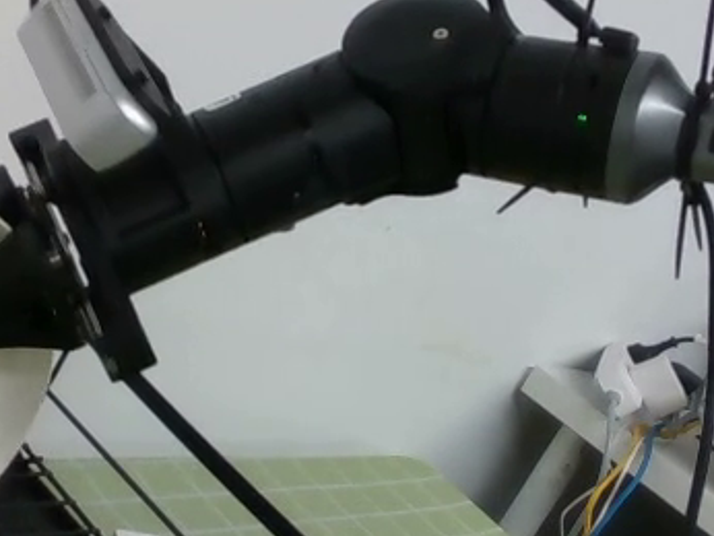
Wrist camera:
[INFO] point (36, 85)–point (89, 13) distance (inches): 13
[INFO] depth margin point (244, 528) over point (407, 122) (inches): 19
[INFO] greater camera distance (point (36, 85), point (3, 341)): point (36, 85)
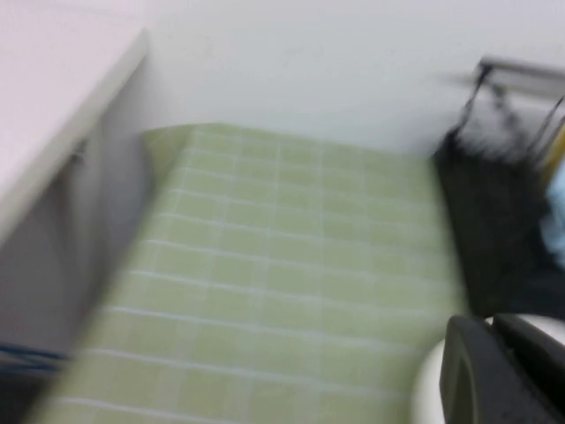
[INFO] point (161, 253)–point (388, 115) distance (inches): 15
[INFO] depth margin point (516, 216) over point (231, 335) (inches): 6
[INFO] greater camera distance (point (161, 253), point (353, 42)): point (353, 42)
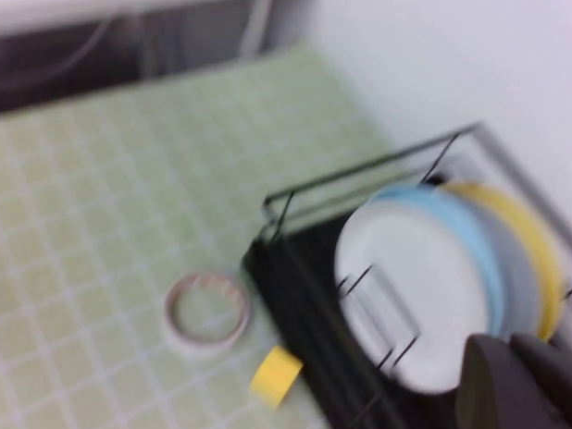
[INFO] point (391, 128)–point (178, 83) distance (inches): 13
[INFO] depth margin point (391, 128) over point (556, 356) (inches): 29
[INFO] greater camera distance (point (185, 118), point (487, 224)): point (185, 118)
